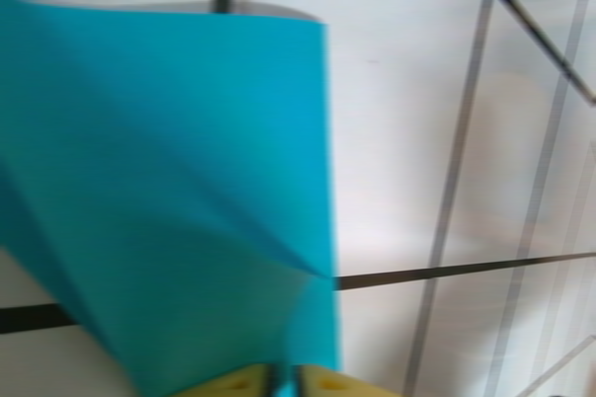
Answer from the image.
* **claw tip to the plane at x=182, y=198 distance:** 0.051 meters.
